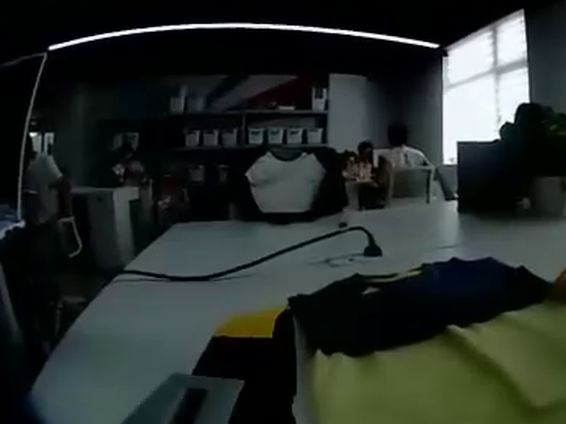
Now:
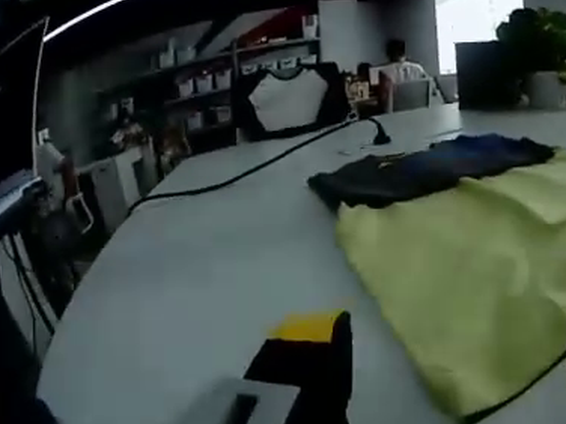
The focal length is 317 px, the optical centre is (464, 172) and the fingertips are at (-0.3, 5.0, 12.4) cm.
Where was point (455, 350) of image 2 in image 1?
out of view
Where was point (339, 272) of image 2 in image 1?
out of view
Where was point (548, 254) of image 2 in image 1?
out of view
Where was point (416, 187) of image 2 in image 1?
[399, 332]
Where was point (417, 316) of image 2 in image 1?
out of view
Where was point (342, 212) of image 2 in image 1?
[317, 362]
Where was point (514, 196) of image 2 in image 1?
[501, 361]
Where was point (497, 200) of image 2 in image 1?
[483, 364]
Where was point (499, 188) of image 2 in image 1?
[486, 347]
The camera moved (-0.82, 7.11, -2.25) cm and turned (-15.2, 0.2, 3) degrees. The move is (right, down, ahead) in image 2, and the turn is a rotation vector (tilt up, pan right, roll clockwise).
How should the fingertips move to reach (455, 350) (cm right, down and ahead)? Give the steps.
Same point in image 1: out of view, so can't triangulate
Depth by eye ≈ 13.1 cm
Right of the camera ≈ -0.4 cm
Down from the camera ≈ 8.3 cm
From the fingertips = (right, down, depth) - fingertips = (-0.4, 8.3, 13.1) - (-0.3, 5.0, 12.4) = (-0.1, 3.3, 0.7) cm
If I closed now, would that point be between the fingertips? no
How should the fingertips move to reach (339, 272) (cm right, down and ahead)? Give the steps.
Same point in image 1: out of view, so can't triangulate
Depth by eye ≈ 20.2 cm
Right of the camera ≈ -8.8 cm
Down from the camera ≈ 7.1 cm
From the fingertips = (right, down, depth) - fingertips = (-8.8, 7.1, 20.2) - (-0.3, 5.0, 12.4) = (-8.5, 2.1, 7.8) cm
If I closed now, would that point be between the fingertips? no
